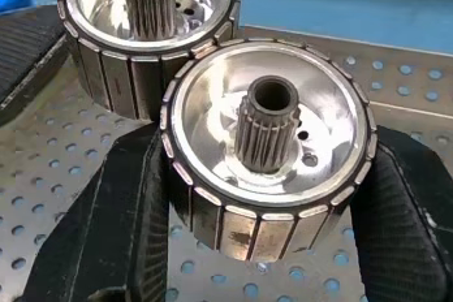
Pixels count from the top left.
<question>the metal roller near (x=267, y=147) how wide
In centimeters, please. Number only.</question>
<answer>3.4</answer>
